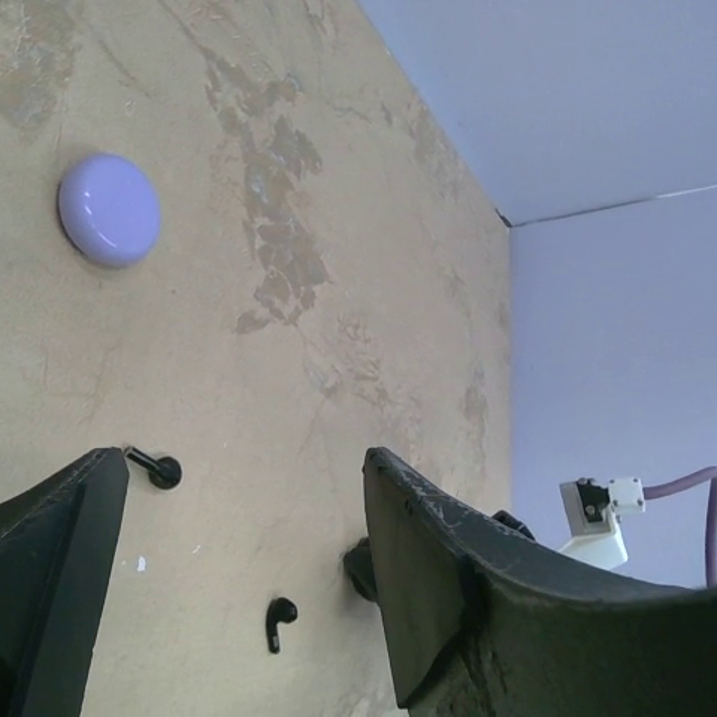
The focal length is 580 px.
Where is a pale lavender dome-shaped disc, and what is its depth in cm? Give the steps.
Pixel: (109, 212)
Edge pixels: (84, 159), (135, 261)
Apparent size = √((135 - 84)² + (261 - 159)²) = 114 px
Real size ≈ 4.8 cm
Distance from the camera = focal length · real size / apparent size = 580 · 4.8 / 114 = 24.4 cm
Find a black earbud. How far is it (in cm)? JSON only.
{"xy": [283, 611], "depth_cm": 34.7}
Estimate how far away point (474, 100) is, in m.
0.652
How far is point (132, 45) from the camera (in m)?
0.296
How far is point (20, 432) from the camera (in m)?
0.233
